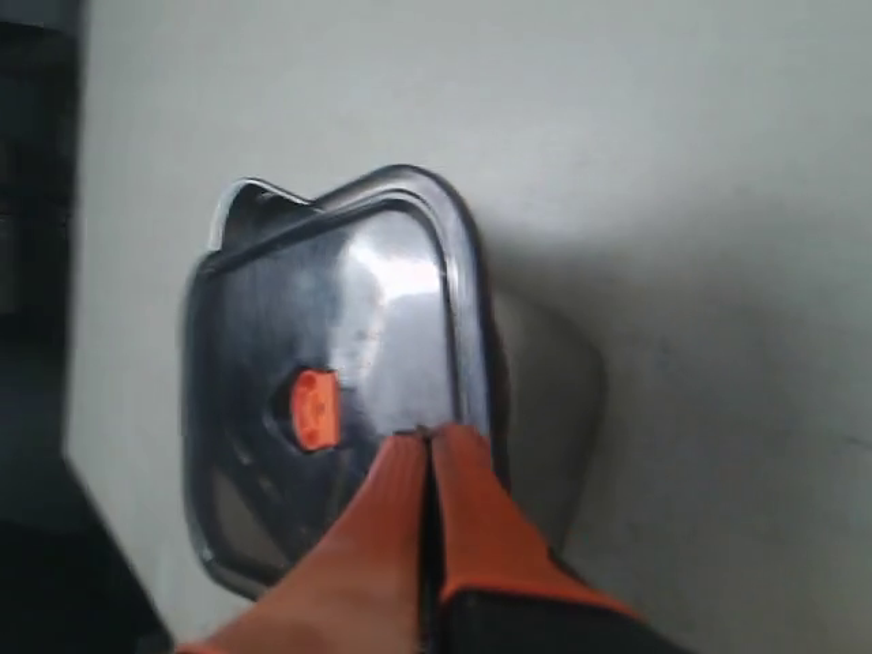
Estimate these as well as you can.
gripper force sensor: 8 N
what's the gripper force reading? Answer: The gripper force reads 8 N.
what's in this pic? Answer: A wrist camera view of orange gripper fingers over a container with a shiny dark lid, sitting on a pale surface.
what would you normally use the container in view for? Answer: It's normally used for storing things, most likely food.
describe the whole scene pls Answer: A rounded rectangular container with a dark, glossy lid sits on a pale, plain surface, and there's a small orange piece on the lid. Two orange gripper fingers reach in from the bottom, in front of the lid's edge. The left side of the frame is dark and blurry past the edge of the surface.
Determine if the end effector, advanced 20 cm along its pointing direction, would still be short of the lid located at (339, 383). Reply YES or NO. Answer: NO
